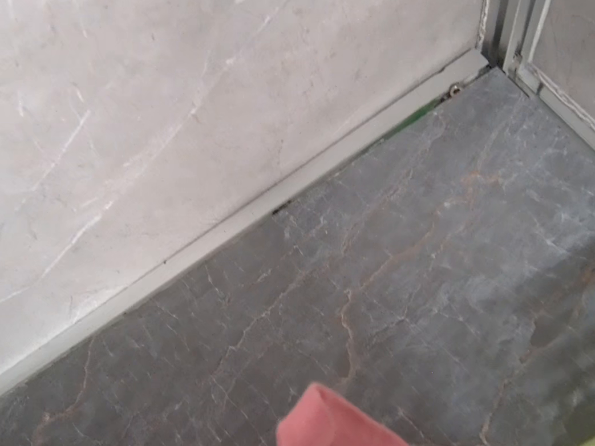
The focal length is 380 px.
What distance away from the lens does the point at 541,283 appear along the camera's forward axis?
0.841 ft

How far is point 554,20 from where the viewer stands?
12.67 inches

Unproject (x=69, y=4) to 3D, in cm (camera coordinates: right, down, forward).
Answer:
(-11.1, -9.9, 20.1)

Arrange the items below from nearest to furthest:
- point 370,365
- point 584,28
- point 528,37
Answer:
point 370,365 < point 584,28 < point 528,37

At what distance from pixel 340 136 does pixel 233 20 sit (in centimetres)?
14.2

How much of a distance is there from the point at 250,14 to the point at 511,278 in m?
0.236

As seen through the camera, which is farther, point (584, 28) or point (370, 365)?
point (584, 28)

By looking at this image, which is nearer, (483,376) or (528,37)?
(483,376)

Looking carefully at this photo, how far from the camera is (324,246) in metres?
0.316

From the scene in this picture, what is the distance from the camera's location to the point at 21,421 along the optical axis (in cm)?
34.0

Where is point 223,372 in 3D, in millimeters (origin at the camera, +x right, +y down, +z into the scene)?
(-60, 114, 301)

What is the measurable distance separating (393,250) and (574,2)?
216 millimetres

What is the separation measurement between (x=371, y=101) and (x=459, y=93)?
0.241 ft

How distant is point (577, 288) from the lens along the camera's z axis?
0.249 metres

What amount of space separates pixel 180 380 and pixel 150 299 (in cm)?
7.7

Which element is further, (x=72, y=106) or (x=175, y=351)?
(x=175, y=351)

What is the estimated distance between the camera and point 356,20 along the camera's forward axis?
285 millimetres

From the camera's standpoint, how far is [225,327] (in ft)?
1.035

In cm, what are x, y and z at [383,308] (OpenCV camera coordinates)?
(6.4, 6.1, 28.3)

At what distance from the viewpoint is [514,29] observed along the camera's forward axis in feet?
1.066

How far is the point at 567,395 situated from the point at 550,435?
2.6 centimetres

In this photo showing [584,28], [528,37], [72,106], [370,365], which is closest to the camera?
[72,106]

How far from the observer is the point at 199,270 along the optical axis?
34.3 centimetres
